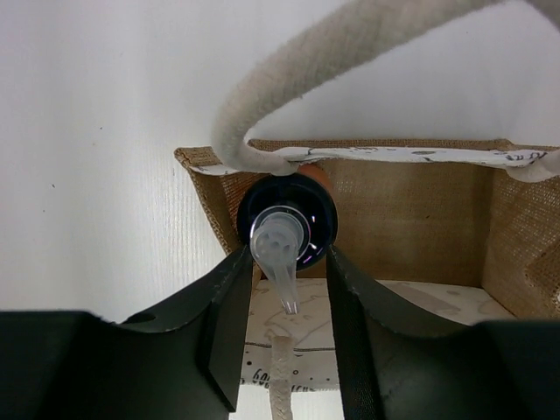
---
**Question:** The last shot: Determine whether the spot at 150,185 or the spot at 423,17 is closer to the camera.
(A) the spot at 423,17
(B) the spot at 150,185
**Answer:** (A) the spot at 423,17

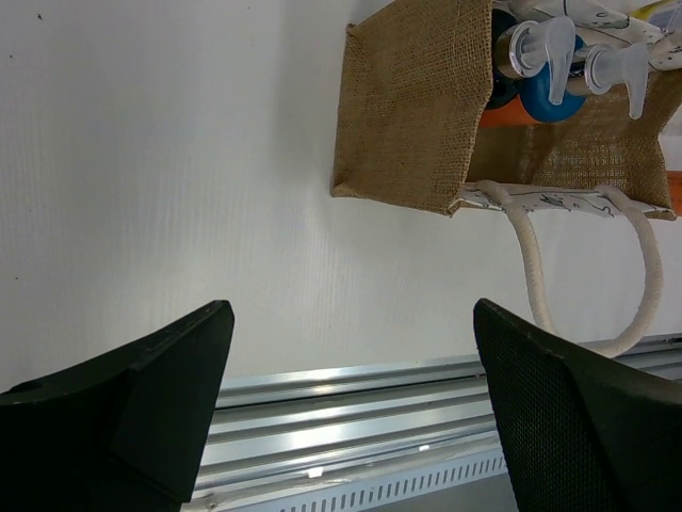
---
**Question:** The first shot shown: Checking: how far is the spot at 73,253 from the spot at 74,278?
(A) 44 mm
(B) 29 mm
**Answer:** (B) 29 mm

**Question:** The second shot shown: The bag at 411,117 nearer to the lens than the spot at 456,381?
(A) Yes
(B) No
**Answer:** (A) Yes

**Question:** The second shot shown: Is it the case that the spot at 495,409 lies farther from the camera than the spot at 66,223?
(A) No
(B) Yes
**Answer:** (A) No

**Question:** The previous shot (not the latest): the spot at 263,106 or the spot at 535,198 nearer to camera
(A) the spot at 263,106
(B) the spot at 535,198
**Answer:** (A) the spot at 263,106

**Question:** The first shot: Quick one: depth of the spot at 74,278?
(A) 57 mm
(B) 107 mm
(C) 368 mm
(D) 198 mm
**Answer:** (C) 368 mm

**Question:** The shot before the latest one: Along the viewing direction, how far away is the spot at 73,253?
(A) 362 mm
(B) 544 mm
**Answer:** (A) 362 mm

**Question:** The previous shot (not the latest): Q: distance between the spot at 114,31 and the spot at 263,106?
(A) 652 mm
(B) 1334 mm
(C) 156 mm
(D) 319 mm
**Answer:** (D) 319 mm

